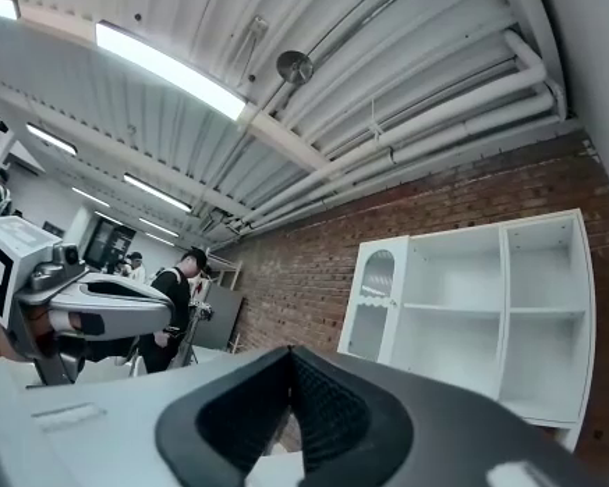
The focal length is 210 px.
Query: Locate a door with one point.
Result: (371, 301)
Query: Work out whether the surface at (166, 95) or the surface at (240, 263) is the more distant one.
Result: the surface at (240, 263)
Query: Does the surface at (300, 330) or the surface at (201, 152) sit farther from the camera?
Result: the surface at (201, 152)
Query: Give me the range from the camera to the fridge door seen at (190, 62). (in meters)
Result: The camera can't see the fridge door from here.
